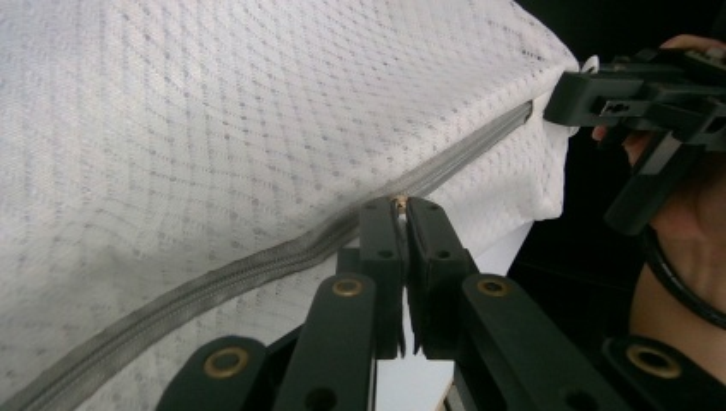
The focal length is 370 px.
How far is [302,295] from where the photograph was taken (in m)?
0.12

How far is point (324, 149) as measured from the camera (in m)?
0.14

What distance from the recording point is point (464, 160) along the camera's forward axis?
159 mm

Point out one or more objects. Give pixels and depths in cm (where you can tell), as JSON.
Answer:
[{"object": "mesh bag", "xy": [213, 129]}, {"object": "zipper", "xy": [259, 276], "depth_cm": 10.8}]

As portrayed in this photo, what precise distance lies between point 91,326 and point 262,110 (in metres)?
0.09

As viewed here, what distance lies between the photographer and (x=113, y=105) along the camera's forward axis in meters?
0.11

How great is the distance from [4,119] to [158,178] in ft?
0.12

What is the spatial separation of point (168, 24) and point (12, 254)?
8.2cm

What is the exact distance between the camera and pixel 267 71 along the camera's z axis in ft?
0.48

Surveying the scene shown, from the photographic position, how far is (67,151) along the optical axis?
101 millimetres

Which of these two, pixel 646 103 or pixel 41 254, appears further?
pixel 646 103

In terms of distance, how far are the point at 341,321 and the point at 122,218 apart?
0.268 feet

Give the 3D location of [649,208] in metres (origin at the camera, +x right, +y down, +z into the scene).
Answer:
(0.149, 0.001, 0.192)

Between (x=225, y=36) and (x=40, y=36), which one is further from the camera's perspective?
(x=225, y=36)

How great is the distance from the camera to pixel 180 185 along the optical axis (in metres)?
0.12

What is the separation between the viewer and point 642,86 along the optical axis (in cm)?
13.4

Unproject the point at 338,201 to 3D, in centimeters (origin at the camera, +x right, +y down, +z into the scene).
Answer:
(-0.8, -0.2, 12.4)

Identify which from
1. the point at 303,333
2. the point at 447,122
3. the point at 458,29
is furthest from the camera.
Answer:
the point at 458,29
